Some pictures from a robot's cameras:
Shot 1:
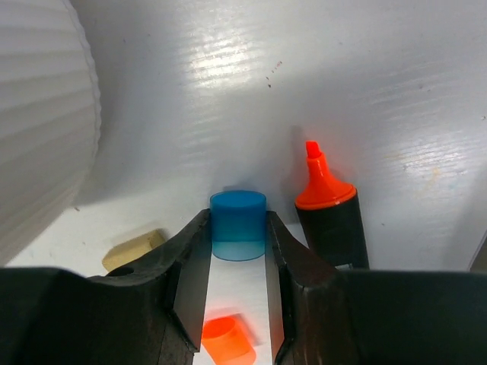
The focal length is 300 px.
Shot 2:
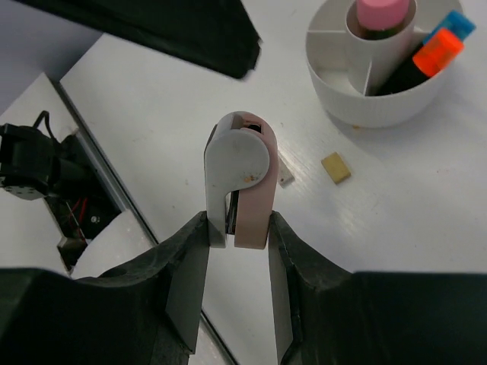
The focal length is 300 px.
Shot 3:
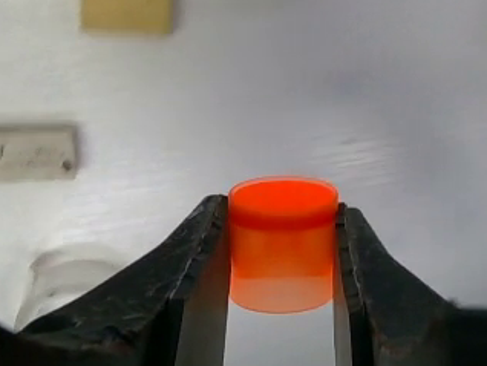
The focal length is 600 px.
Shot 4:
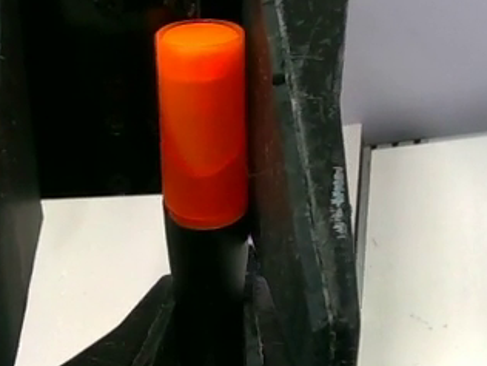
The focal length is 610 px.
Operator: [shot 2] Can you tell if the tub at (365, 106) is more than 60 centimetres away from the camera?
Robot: No.
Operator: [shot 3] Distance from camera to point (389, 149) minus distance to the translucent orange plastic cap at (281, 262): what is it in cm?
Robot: Approximately 13.9 centimetres.
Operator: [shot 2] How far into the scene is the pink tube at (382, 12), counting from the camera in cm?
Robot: Approximately 24.5 centimetres.
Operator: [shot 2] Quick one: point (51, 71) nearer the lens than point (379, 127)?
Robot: No.
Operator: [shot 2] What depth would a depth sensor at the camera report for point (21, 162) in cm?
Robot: Approximately 37.3 centimetres.
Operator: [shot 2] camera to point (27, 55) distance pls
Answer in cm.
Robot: Approximately 58.3 centimetres.
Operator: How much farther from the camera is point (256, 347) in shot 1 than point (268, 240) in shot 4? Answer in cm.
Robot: 8.5 centimetres.
